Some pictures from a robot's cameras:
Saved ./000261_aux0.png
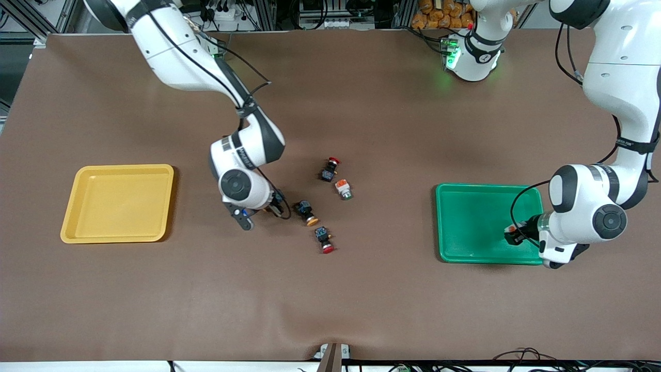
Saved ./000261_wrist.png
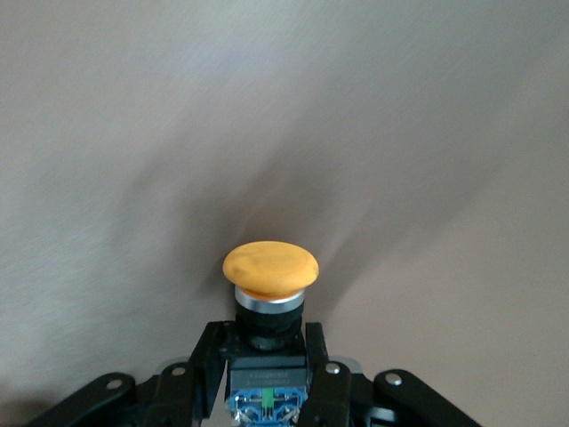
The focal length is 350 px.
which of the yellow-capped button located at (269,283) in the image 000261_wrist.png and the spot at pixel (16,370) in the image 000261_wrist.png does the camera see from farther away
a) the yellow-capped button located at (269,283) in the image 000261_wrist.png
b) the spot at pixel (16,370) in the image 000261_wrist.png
b)

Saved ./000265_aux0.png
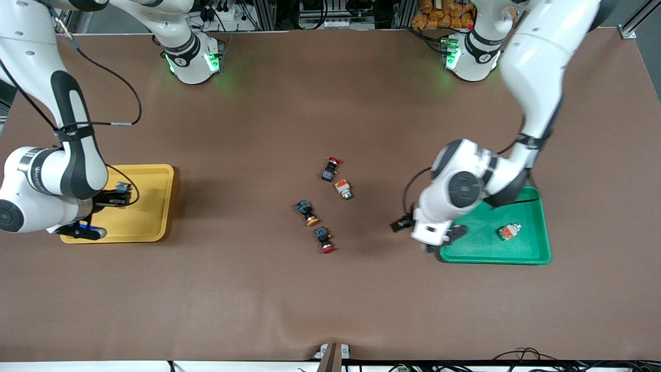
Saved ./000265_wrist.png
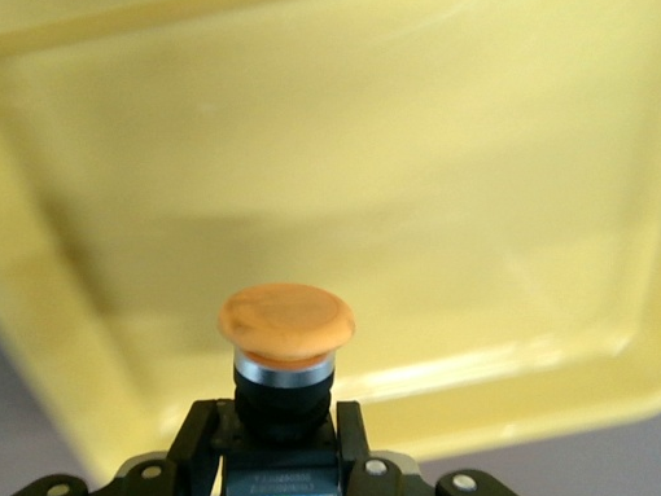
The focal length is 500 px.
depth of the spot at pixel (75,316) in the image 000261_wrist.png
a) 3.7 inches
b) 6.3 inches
b)

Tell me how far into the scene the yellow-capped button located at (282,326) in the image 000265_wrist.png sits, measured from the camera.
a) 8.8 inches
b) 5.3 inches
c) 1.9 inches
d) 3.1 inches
b)

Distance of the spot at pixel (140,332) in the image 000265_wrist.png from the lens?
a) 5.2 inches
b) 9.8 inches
b)

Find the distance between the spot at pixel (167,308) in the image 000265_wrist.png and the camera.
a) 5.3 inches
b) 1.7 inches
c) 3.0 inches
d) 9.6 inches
d)

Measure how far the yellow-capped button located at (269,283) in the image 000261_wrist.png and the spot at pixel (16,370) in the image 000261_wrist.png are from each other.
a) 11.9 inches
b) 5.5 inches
b)

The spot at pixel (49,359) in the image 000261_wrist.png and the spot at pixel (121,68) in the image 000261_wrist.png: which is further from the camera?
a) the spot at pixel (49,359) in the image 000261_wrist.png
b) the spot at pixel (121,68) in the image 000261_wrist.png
a)

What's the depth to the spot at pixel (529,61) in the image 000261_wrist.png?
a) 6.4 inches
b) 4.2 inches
a)

